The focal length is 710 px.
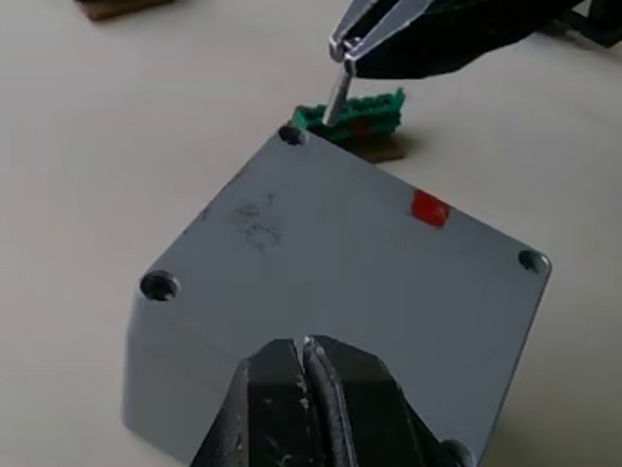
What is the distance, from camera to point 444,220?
0.585 ft

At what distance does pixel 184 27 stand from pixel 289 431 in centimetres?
25.7

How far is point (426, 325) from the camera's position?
0.15 metres

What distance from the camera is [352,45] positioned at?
0.16 metres

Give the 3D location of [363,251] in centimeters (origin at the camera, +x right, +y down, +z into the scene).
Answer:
(1.2, 0.4, 16.5)

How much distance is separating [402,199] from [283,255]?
38 mm

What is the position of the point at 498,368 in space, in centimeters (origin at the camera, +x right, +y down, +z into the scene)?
(3.9, 2.8, 15.0)

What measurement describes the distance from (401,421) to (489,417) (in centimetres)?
7.6

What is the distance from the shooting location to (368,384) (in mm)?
76

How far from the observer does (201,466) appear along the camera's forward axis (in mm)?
66

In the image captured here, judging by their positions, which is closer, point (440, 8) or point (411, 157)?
point (440, 8)

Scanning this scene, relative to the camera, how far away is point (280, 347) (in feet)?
0.29

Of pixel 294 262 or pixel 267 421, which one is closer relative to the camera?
pixel 267 421

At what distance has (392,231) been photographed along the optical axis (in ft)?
0.56

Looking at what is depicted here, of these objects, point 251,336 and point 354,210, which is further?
point 354,210

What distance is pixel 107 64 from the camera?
0.878 ft

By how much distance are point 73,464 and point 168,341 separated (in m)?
0.05

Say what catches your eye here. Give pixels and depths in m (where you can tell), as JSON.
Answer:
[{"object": "lid", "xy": [348, 247], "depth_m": 0.165}, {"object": "small metal screw", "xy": [334, 94]}]
